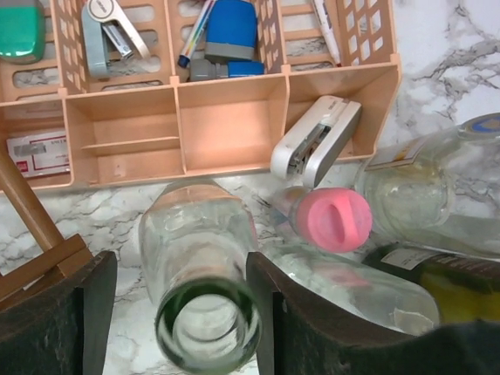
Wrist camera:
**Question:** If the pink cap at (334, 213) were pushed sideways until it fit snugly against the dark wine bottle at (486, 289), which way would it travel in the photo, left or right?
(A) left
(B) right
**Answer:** B

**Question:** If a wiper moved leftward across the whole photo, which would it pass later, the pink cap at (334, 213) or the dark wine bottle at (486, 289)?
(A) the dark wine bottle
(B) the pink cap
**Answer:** B

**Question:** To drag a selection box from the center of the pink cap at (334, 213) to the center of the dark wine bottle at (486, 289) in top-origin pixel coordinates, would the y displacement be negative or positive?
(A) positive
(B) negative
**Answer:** A

